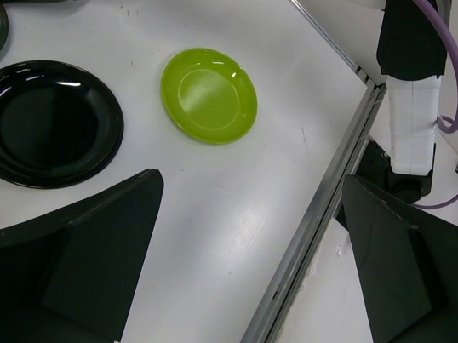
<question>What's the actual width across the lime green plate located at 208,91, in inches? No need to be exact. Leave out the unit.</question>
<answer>6</answer>
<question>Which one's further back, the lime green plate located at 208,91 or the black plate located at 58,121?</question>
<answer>lime green plate</answer>
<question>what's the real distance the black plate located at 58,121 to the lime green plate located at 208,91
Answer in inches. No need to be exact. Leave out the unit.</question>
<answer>8</answer>
